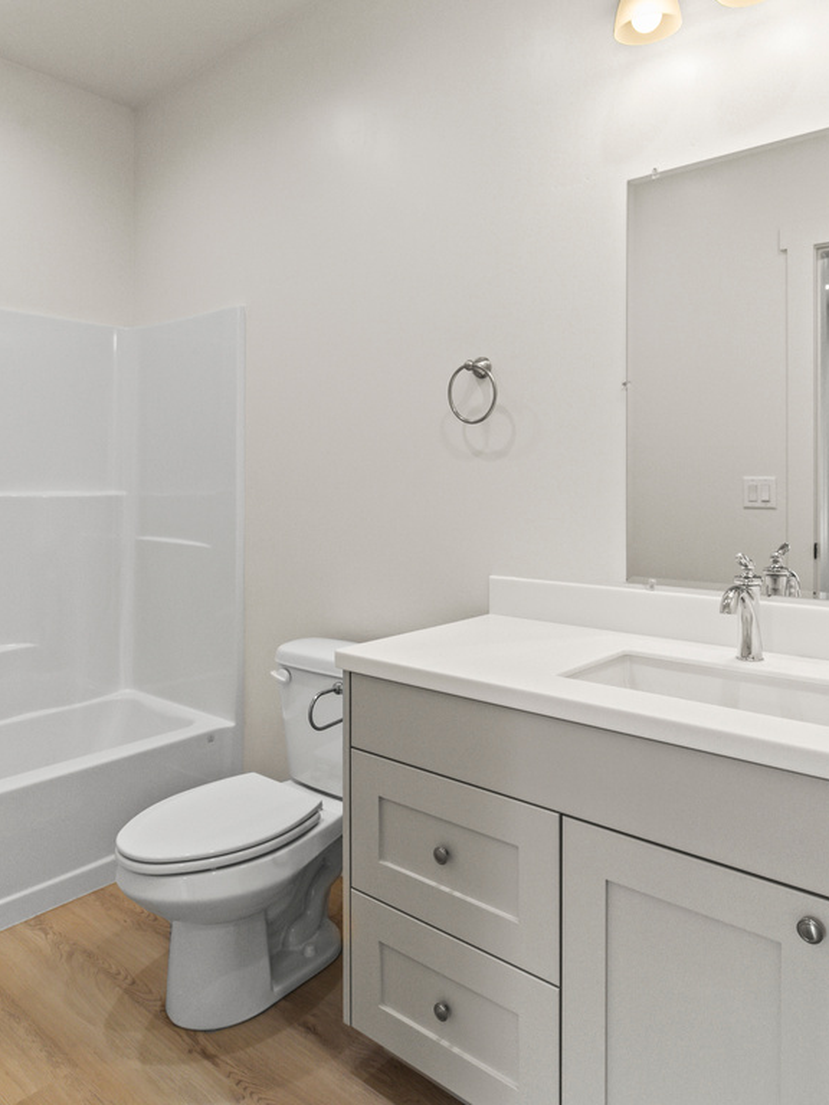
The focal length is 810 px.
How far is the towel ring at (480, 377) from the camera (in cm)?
197.6
